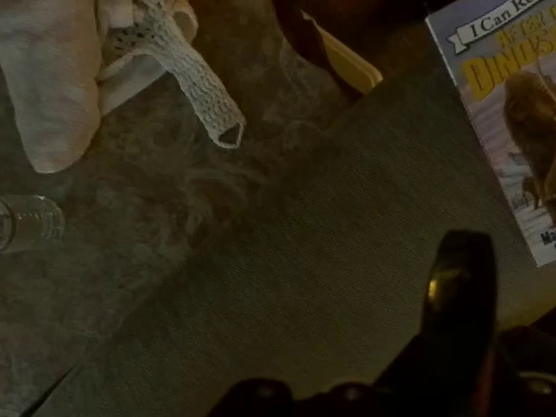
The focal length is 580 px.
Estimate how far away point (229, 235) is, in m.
0.557
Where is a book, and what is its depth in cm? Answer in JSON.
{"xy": [552, 60], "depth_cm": 48.3}
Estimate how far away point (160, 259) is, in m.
0.686
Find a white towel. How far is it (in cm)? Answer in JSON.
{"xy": [46, 30], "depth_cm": 59.3}
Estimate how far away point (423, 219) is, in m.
0.508
